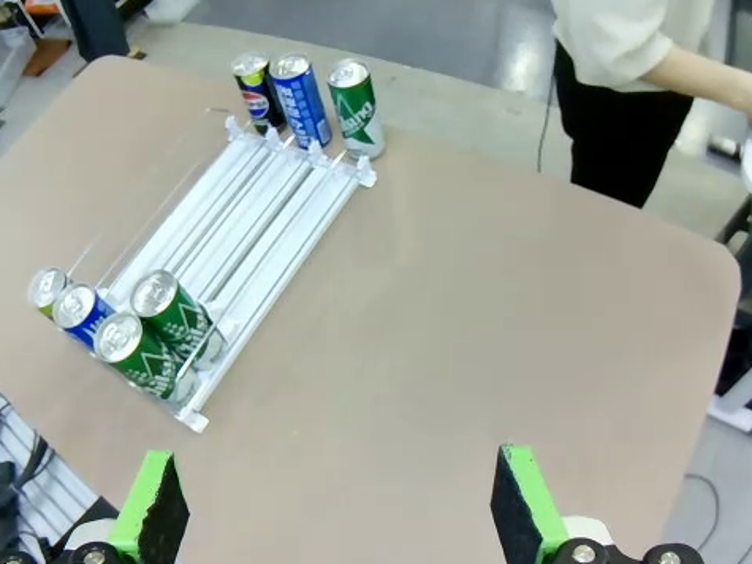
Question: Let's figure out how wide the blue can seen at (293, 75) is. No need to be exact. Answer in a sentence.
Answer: The width of the blue can seen at (293, 75) is 0.05 m.

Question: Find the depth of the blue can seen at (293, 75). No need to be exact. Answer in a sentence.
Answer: The range from the camera to the blue can seen at (293, 75) is 0.66 m.

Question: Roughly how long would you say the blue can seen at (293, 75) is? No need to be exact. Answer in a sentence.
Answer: At full length, the blue can seen at (293, 75) measures close to 0.12 m.

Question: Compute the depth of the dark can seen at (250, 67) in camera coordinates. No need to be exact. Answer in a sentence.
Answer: Along the camera's viewing axis, the dark can seen at (250, 67) is 0.71 m out.

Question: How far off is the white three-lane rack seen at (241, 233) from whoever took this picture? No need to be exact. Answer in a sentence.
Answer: From the look of it, the white three-lane rack seen at (241, 233) is 0.71 m from the camera.

